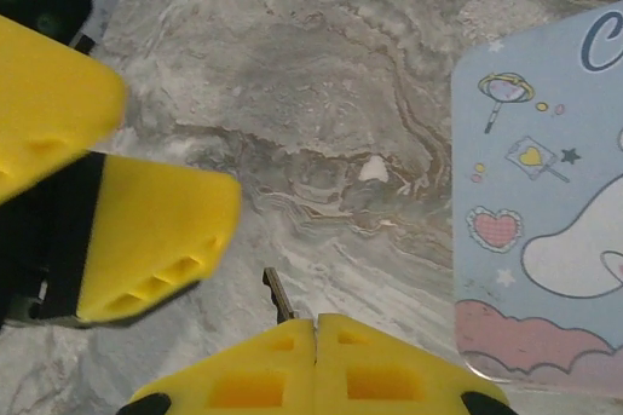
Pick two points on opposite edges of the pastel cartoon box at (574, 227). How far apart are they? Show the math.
True size ≈ 12.7 cm
Opposite edges: (574, 17), (574, 390)
Size in the image = 390 - 17 = 373 px
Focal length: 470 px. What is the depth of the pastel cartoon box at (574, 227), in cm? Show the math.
Distance from the camera = focal length × true size / size in the image = 470 × 12.7 / 373 = 16.0 cm
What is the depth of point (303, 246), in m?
0.316
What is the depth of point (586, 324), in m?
0.139
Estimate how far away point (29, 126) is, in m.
0.086
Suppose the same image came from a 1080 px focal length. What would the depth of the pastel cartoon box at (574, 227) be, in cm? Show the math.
Distance from the camera = focal length × true size / size in the image = 1080 × 12.7 / 373 = 36.8 cm
